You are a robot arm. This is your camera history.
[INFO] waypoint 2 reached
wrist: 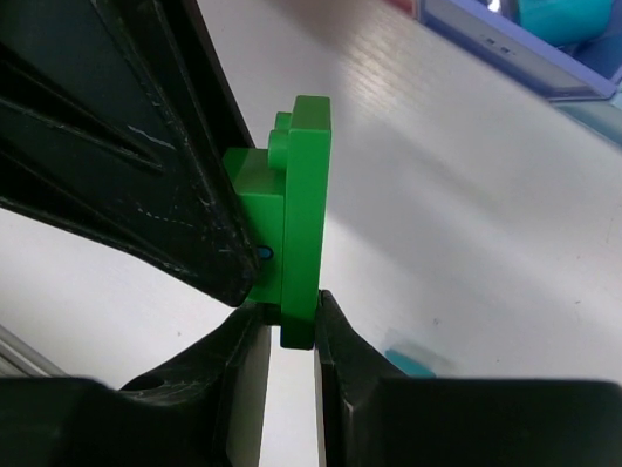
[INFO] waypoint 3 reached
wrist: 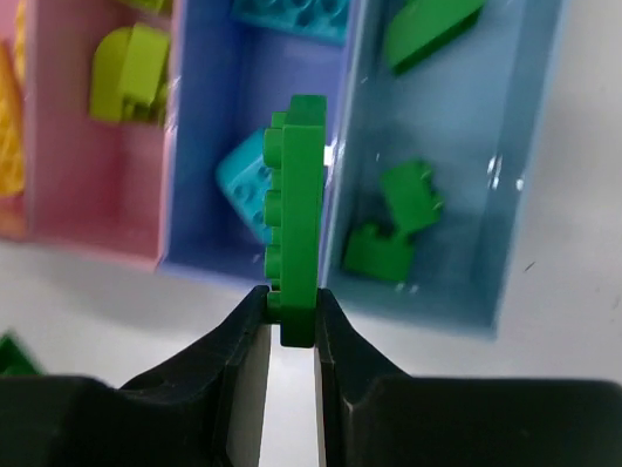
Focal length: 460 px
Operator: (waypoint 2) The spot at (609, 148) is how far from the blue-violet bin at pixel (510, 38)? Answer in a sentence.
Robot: The spot at (609, 148) lies at a distance from the blue-violet bin at pixel (510, 38) of about 104 millimeters.
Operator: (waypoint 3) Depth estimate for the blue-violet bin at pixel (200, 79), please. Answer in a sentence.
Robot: The blue-violet bin at pixel (200, 79) lies at roughly 213 millimeters from the camera.
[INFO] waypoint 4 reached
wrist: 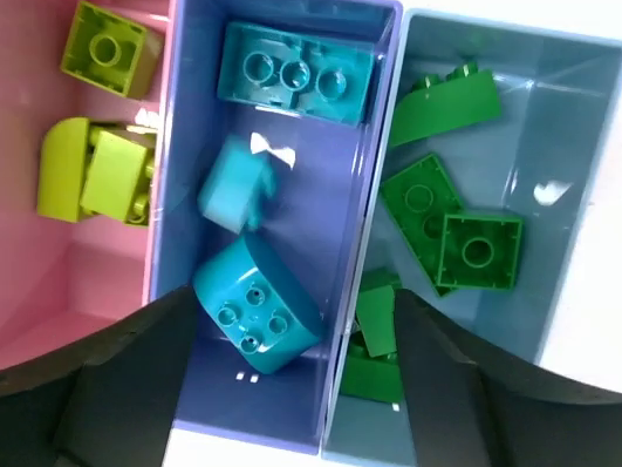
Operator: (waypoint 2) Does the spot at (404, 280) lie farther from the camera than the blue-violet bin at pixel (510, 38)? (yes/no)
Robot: Yes
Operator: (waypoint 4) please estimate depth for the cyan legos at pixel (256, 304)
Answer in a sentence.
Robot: The camera's distance to the cyan legos at pixel (256, 304) comes out to 199 millimeters.
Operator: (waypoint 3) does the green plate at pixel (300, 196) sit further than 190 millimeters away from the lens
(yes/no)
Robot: No
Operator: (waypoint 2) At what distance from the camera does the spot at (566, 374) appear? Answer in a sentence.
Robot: The range from the camera to the spot at (566, 374) is 250 millimeters.
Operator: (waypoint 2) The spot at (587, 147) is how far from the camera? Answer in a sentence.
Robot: The spot at (587, 147) has a depth from the camera of 220 millimeters.
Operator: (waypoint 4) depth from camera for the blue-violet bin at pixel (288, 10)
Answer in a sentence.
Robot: Relative to the camera, the blue-violet bin at pixel (288, 10) sits at a depth of 174 millimeters.
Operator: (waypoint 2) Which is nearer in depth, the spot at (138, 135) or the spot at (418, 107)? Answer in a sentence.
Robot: Between the spot at (138, 135) and the spot at (418, 107), the one that comes first in depth is the spot at (138, 135).
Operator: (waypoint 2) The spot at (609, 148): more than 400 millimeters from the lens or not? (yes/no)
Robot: No
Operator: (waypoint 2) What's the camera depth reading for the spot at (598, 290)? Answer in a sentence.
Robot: The camera depth at the spot at (598, 290) is 236 millimeters.
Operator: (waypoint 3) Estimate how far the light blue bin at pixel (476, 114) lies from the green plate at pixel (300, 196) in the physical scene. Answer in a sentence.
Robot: The estimated distance from the light blue bin at pixel (476, 114) to the green plate at pixel (300, 196) is 164 millimeters.
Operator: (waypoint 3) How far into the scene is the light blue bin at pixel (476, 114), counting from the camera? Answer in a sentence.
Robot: The camera sees the light blue bin at pixel (476, 114) at a depth of 235 millimeters.
